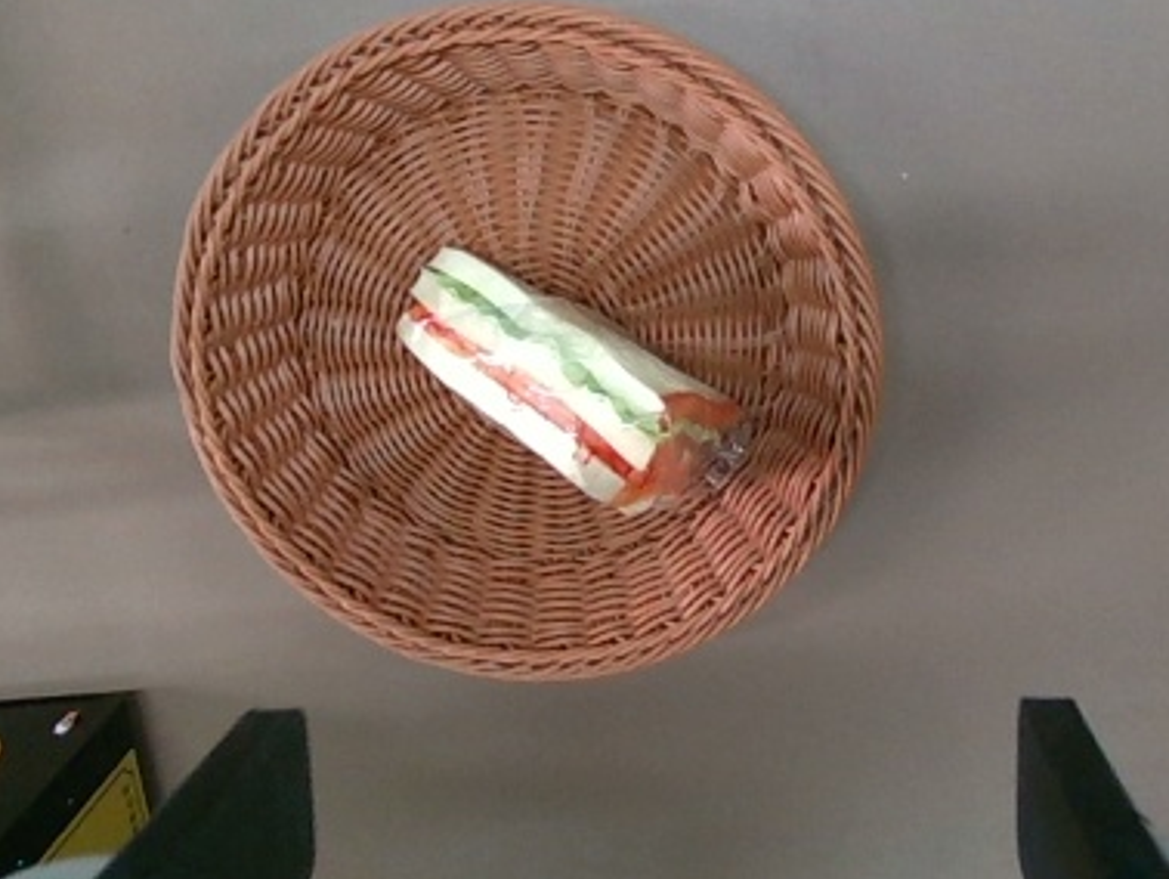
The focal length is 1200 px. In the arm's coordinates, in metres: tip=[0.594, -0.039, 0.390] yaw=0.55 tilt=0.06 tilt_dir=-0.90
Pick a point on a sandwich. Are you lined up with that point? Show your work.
Sandwich: pixel (567, 379)
Where the gripper would land: (706, 210)
Error right in the image ≈ -0.053 m
Error up in the image ≈ -0.050 m
Image right, in the arm's axes = (cos(yaw), sin(yaw)) = (cos(0.55), sin(0.55)) = (0.853, 0.523)
Image up, in the arm's axes = (-sin(yaw), cos(yaw)) = (-0.523, 0.853)
Move = error right × image right + error up × image up = -0.053 × (0.853, 0.523) + (-0.050) × (-0.523, 0.853) = (-0.019, -0.070) m
New position = tip + move = (0.594, -0.039) + (-0.019, -0.070) = (0.575, -0.109) m
Length of the move = √((-0.019)² + (-0.070)²) = 0.073 m
Lined up (within 0.02 m)? 0.073 ≥ 0.02, so no
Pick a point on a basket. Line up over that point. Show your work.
Basket: pixel (307, 453)
Where the gripper would land: (706, 210)
Error right in the image ≈ -0.182 m
Error up in the image ≈ -0.106 m
Image right, in the arm's axes = (cos(yaw), sin(yaw)) = (cos(0.55), sin(0.55)) = (0.853, 0.523)
Image up, in the arm's axes = (-sin(yaw), cos(yaw)) = (-0.523, 0.853)
Move = error right × image right + error up × image up = -0.182 × (0.853, 0.523) + (-0.106) × (-0.523, 0.853) = (-0.100, -0.186) m
New position = tip + move = (0.594, -0.039) + (-0.100, -0.186) = (0.494, -0.225) m
Length of the move = √((-0.100)² + (-0.186)²) = 0.211 m
Lined up already (within 0.02 m)? 0.211 ≥ 0.02, so no
